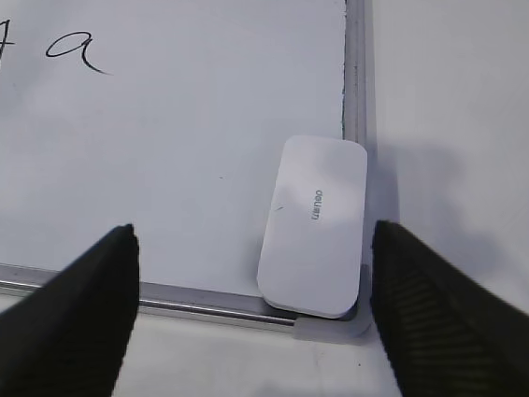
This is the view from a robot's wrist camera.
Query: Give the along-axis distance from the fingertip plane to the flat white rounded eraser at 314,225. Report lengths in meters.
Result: 0.150 m
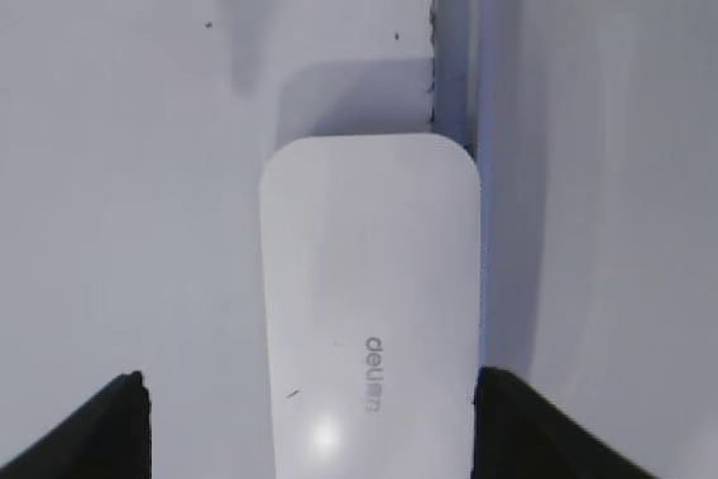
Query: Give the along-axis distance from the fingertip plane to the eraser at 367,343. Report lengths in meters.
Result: 0.057 m
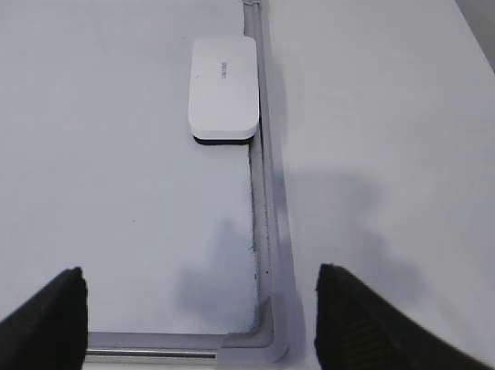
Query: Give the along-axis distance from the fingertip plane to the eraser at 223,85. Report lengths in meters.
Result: 0.309 m
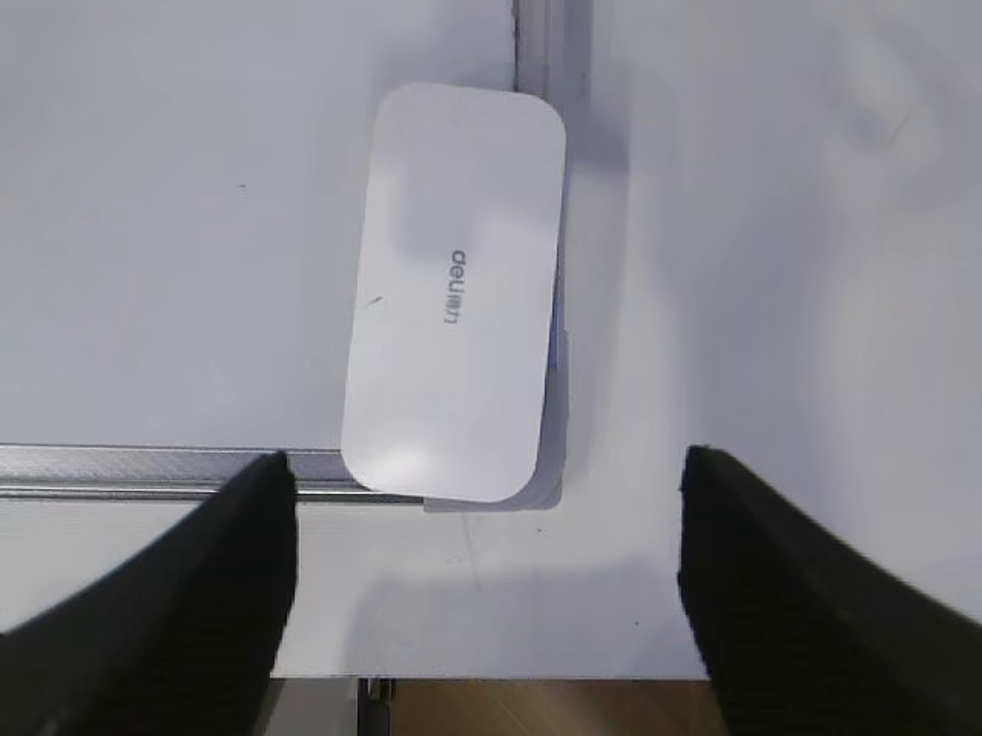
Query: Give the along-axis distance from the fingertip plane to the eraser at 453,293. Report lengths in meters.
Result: 0.119 m
